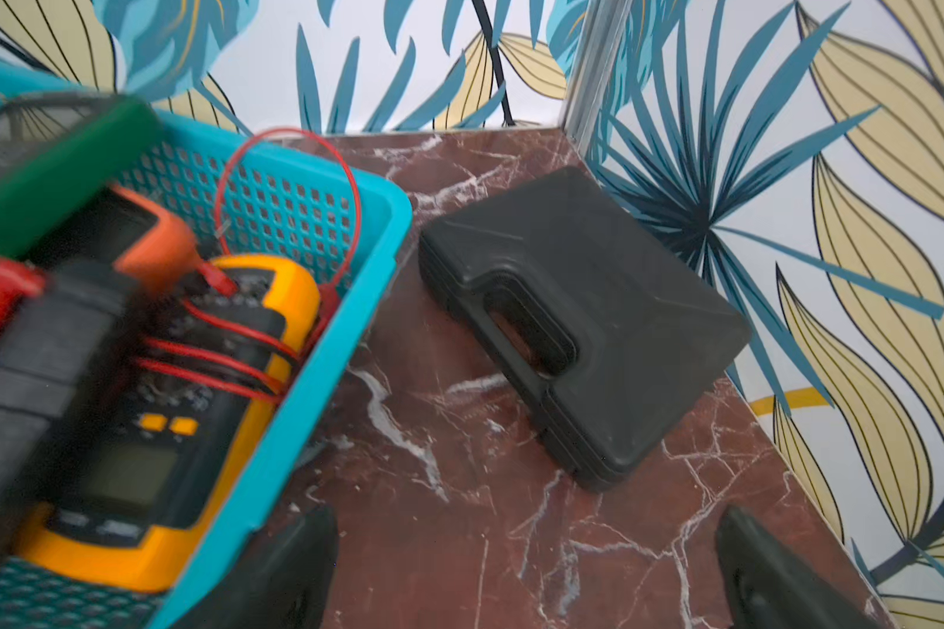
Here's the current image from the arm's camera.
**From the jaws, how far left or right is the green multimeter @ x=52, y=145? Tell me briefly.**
About 23.7 centimetres to the left, I think.

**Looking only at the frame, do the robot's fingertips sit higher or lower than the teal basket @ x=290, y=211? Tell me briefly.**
In the frame, the robot's fingertips appear lower than the teal basket @ x=290, y=211.

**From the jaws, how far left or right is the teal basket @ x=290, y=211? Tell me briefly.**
About 17.2 centimetres to the left, I think.

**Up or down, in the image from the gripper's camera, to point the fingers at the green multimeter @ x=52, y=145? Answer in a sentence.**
That's a move up.

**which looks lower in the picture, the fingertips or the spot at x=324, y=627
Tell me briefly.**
The spot at x=324, y=627 is lower in the picture.

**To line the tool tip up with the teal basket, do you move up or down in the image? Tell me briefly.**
Up from the camera's view.

